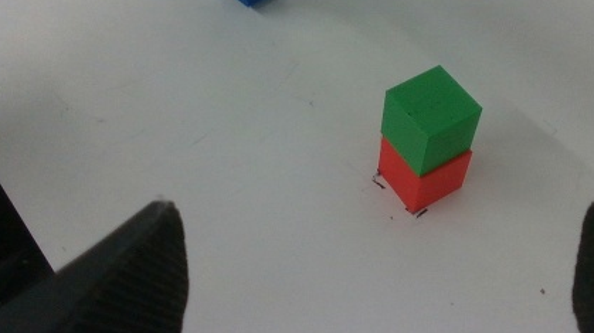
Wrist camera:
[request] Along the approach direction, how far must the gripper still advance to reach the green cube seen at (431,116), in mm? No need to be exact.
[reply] 305
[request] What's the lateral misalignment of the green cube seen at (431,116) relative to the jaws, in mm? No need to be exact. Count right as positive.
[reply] +52
